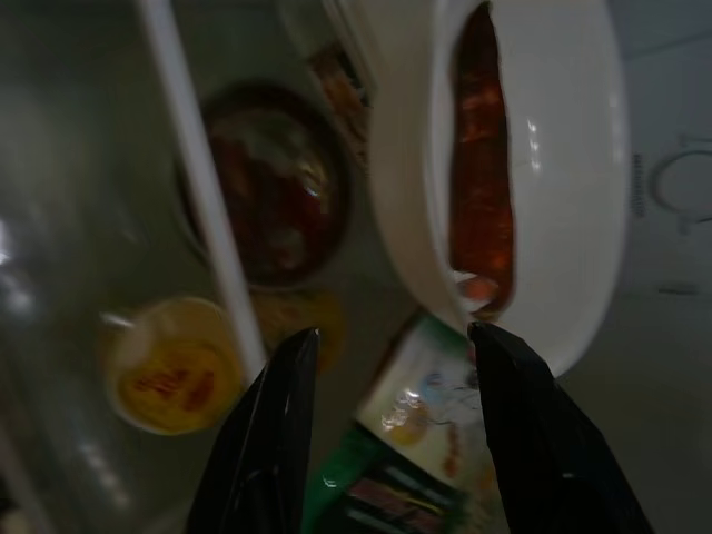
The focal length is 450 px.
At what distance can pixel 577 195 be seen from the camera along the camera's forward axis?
23.7 cm

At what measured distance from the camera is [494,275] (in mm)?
179

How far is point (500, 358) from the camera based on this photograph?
0.304 ft

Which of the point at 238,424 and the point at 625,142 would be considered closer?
the point at 238,424

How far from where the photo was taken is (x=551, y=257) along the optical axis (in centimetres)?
23.2

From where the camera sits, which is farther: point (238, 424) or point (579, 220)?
point (579, 220)

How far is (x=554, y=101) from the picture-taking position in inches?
8.86

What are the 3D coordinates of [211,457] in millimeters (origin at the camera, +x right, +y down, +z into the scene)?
(-23, 31, 71)

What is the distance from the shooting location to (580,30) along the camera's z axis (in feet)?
0.691

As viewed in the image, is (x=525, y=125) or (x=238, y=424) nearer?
(x=238, y=424)

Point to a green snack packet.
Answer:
[428, 446]

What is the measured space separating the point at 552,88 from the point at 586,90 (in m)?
0.018

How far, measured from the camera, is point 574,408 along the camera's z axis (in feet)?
0.257

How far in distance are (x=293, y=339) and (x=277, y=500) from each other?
1.49 inches

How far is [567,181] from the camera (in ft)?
0.775

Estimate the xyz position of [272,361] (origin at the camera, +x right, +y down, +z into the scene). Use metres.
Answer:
(-0.017, 0.020, 0.091)

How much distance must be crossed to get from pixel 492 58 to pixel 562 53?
0.198 ft
